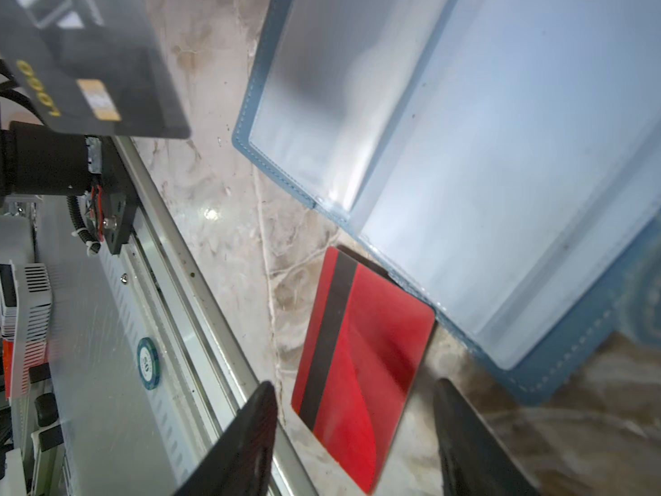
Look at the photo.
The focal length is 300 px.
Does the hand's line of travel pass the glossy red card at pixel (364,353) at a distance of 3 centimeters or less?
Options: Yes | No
Yes
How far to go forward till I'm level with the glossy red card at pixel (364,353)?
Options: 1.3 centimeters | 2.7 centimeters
2.7 centimeters
